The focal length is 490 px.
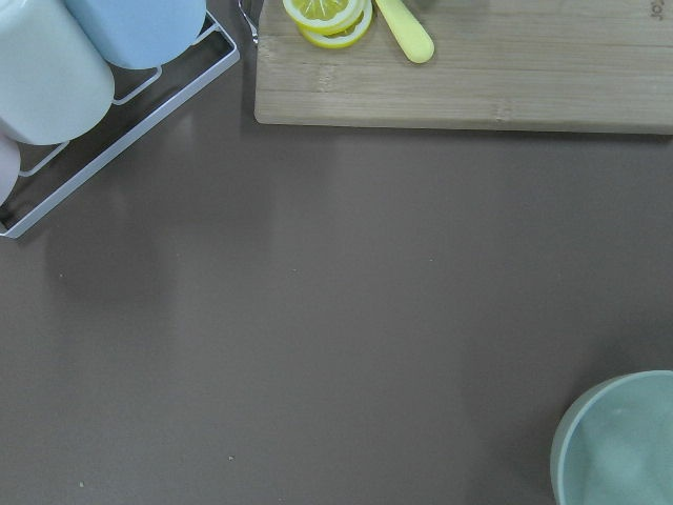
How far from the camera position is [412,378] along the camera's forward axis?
36.3 cm

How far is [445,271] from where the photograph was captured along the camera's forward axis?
0.371 metres

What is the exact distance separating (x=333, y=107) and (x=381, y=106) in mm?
36

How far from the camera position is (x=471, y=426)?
1.180 feet

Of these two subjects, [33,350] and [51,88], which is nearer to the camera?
[51,88]

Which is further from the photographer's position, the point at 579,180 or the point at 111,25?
the point at 579,180

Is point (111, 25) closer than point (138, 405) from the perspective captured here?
Yes

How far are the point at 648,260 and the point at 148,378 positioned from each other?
0.387m

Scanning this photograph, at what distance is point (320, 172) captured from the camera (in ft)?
1.246

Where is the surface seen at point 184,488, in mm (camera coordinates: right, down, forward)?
(-112, 171, 358)

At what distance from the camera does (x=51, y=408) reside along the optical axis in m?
0.365

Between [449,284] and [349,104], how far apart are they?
0.510 feet

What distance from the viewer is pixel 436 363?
14.34 inches

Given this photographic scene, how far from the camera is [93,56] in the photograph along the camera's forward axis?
283mm

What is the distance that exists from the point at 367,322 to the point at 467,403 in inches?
3.71

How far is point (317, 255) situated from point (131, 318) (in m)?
0.148

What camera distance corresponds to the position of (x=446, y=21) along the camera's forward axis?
1.236ft

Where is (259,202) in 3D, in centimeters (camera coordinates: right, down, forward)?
(-6.0, -4.1, 37.8)

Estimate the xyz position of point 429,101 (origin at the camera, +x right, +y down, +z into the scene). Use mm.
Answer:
(70, -116, 370)

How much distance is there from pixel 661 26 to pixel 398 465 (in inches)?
15.39

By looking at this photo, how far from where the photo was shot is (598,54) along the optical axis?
374 mm
